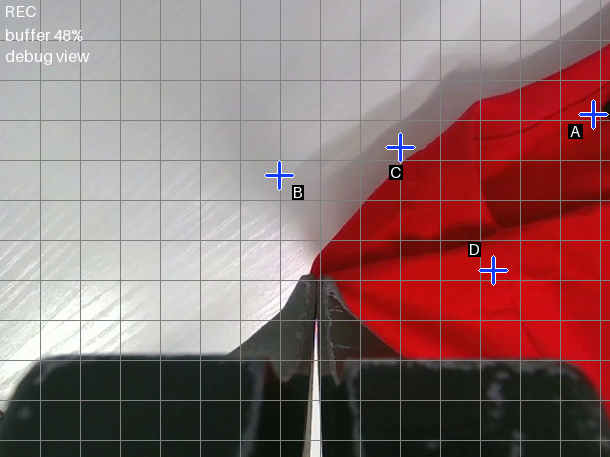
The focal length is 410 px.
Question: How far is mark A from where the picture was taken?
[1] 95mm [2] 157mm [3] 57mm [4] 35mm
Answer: 2

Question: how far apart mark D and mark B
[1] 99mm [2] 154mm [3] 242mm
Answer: 1

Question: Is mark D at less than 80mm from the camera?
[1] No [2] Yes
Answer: 1

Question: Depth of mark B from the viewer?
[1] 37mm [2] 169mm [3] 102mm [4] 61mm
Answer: 2

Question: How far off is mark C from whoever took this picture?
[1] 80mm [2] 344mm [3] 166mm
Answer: 3

